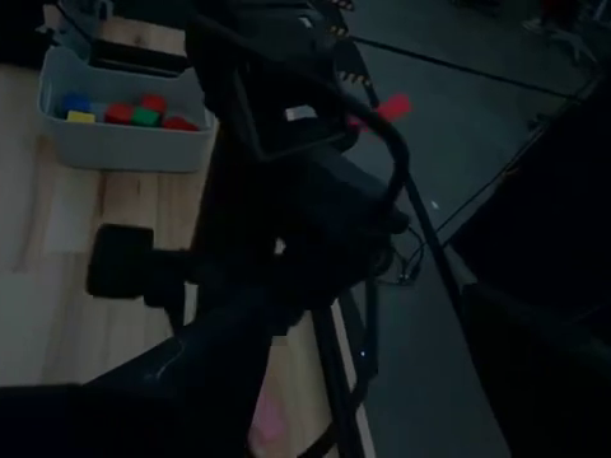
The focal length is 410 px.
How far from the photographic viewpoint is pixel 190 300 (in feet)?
1.403

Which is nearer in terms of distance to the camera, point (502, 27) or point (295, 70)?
point (295, 70)

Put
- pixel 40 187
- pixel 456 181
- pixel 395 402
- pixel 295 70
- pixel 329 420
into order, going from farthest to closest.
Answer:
pixel 456 181
pixel 395 402
pixel 40 187
pixel 329 420
pixel 295 70

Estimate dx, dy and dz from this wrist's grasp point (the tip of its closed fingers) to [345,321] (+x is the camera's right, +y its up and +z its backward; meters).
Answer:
(0.034, -0.098, -0.416)

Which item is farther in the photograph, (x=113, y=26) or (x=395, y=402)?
(x=395, y=402)

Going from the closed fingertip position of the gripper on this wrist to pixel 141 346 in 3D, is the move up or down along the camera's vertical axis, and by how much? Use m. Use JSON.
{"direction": "down", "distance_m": 0.101}

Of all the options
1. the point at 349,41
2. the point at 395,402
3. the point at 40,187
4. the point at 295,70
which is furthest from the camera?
the point at 349,41

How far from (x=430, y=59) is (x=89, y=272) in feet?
10.635

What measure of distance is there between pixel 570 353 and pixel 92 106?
24.83 inches

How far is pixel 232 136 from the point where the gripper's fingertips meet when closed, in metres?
0.154

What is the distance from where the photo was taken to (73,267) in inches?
18.07

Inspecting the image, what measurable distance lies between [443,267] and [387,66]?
1.601 metres

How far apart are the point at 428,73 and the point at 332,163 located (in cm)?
300.8

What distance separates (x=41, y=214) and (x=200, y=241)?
11.62 inches

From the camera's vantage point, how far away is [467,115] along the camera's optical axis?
2.724 metres

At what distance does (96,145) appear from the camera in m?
0.502

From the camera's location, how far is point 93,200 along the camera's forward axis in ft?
1.692

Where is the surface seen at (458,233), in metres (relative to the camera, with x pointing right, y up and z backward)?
(0.692, -0.020, -1.824)

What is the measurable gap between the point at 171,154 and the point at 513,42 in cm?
436.7

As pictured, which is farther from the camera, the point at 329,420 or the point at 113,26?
the point at 113,26

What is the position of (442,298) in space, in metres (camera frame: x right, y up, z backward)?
(0.570, -0.288, -1.686)

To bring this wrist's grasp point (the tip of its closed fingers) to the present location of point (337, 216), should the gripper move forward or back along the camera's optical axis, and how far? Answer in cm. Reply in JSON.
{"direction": "forward", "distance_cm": 10.9}

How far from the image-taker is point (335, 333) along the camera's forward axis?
19.47 inches

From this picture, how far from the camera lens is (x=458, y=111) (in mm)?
2709

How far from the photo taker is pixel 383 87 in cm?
258.9

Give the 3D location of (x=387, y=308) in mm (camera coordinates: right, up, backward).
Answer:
(317, -304, -1569)

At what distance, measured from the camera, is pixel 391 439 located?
128.2 cm
